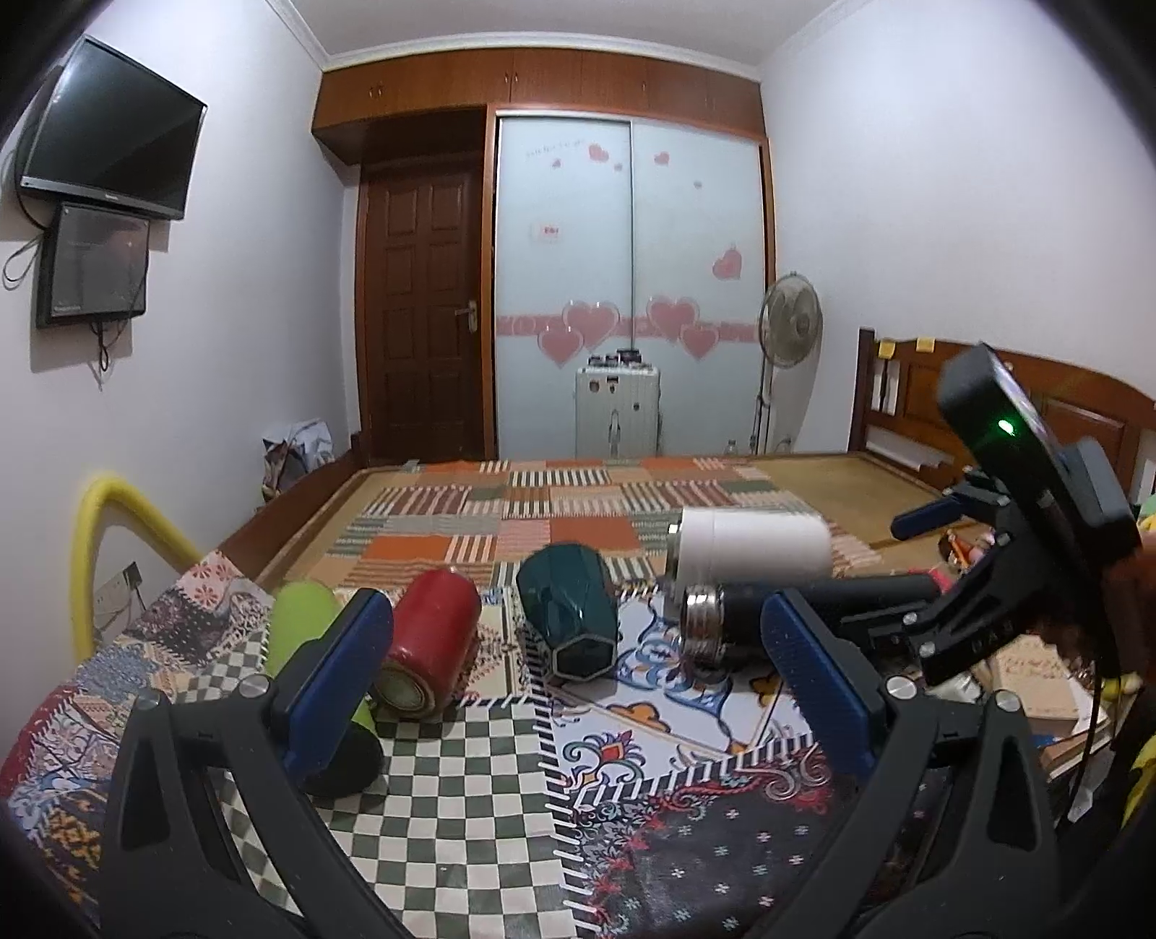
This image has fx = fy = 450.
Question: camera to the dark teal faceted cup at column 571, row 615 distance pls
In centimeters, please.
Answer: Roughly 27 centimeters from the viewpoint.

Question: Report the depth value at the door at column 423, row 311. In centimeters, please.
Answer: Estimated at 255 centimeters.

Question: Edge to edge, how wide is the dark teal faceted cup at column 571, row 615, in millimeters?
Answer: It measures about 62 millimeters.

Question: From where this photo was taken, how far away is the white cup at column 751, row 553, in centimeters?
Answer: 32 centimeters or so.

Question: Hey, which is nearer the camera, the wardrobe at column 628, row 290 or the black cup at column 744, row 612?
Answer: The black cup is nearer the lens.

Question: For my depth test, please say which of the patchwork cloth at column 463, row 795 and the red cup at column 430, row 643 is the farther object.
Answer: I think the red cup.

